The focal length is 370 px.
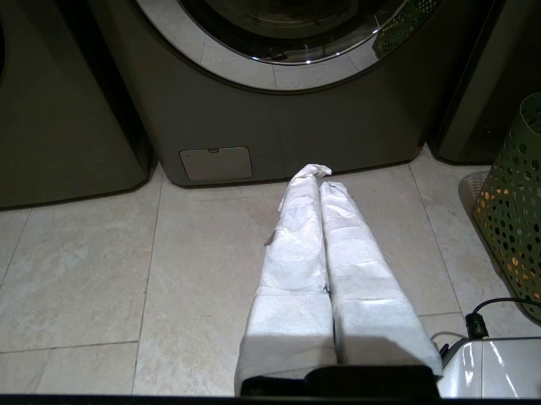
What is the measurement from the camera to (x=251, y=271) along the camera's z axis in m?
0.811

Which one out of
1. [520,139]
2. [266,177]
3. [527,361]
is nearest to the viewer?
[527,361]

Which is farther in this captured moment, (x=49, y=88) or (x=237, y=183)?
(x=237, y=183)

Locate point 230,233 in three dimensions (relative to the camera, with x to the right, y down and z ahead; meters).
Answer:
(-0.092, 0.071, 0.857)

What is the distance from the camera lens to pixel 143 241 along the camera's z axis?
33.65 inches

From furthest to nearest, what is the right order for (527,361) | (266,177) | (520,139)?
(266,177) > (520,139) > (527,361)

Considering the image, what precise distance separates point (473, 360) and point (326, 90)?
53.4 cm

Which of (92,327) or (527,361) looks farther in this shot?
(92,327)

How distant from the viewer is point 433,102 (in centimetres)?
79.4

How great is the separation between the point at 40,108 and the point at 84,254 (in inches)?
12.68

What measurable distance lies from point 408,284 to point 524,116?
1.300 ft

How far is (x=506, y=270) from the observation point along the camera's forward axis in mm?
735

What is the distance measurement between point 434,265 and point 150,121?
684 mm

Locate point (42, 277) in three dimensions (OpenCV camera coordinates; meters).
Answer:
(-0.497, 0.165, 0.815)

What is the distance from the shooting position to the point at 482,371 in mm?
445

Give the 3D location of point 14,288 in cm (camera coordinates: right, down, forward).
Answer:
(-54.8, 18.6, 80.2)

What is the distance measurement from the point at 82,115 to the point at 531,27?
0.864 meters

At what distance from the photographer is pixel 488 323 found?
715 mm

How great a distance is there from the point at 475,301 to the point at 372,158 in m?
0.400

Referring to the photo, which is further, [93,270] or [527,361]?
[93,270]

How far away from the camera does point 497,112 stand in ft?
2.630

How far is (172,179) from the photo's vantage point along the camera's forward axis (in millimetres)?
929

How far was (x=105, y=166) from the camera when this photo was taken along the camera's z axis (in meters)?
0.871
